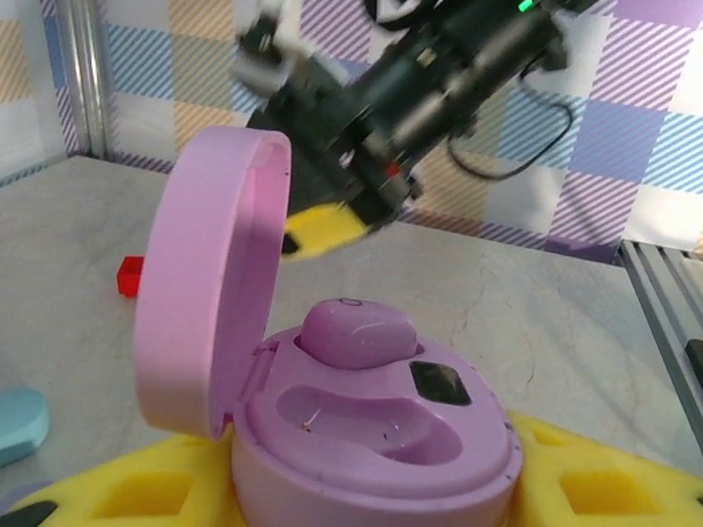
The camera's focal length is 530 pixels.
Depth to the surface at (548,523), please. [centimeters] 6.3 centimeters from the camera.
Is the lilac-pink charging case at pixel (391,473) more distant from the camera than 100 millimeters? no
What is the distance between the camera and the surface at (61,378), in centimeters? It's 36.6 centimeters away.
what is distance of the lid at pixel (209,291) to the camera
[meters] 0.064 meters.
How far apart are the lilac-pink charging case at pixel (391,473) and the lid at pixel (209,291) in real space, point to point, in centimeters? roughly 3.1 centimeters
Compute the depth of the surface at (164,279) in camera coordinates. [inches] The depth is 2.6 inches.
